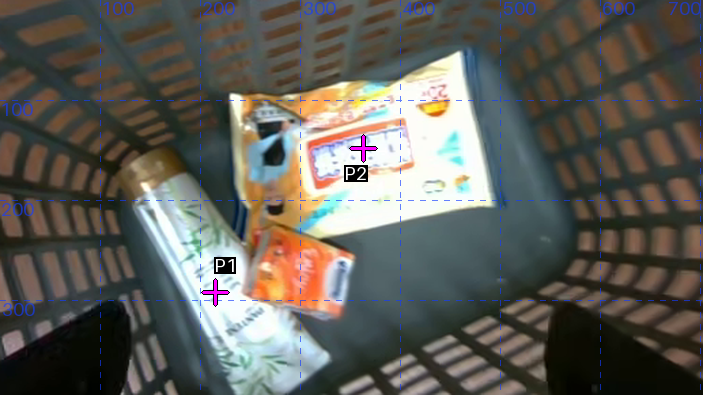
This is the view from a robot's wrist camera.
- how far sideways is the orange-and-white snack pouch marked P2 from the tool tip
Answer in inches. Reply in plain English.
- Estimate: 1.0 in right.
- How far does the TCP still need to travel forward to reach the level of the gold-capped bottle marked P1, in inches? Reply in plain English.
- Looks like 7.1 in.
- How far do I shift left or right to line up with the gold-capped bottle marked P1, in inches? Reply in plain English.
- Maybe 3.4 in left.
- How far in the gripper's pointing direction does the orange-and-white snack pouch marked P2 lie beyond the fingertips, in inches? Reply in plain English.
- Approximately 10.0 in.
